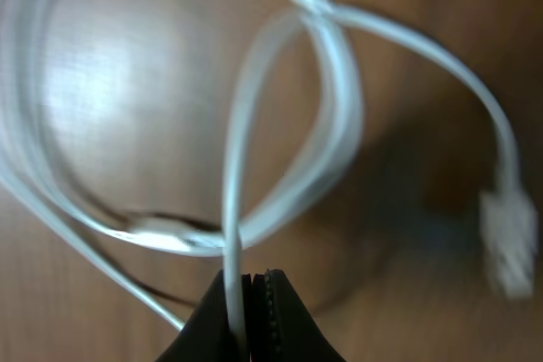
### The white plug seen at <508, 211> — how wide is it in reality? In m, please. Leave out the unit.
0.019

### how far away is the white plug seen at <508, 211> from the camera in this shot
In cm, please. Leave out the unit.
12.2

